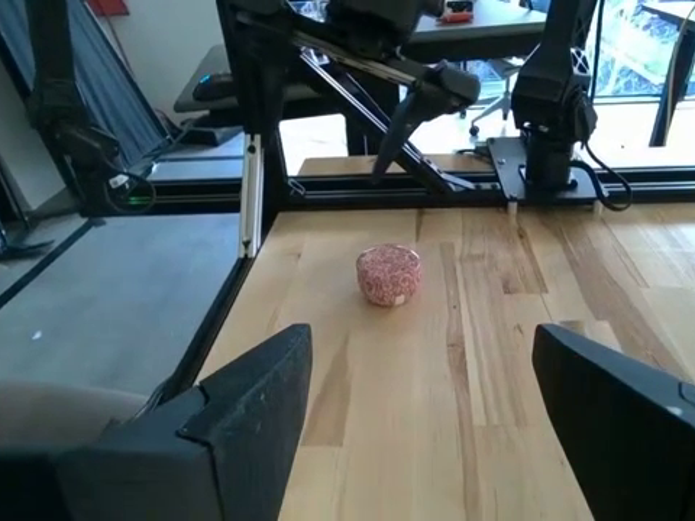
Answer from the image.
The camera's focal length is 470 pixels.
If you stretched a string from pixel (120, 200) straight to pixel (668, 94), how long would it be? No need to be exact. It comes to 256 cm.
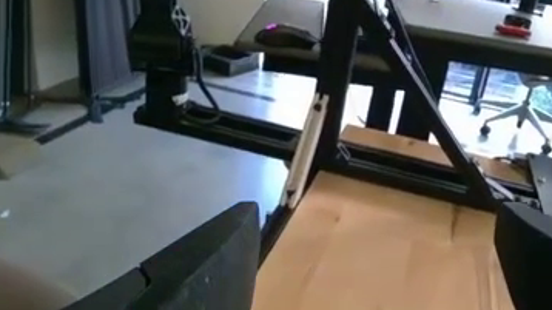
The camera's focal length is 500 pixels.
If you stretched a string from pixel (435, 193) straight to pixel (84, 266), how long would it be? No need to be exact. It comes to 142 cm.
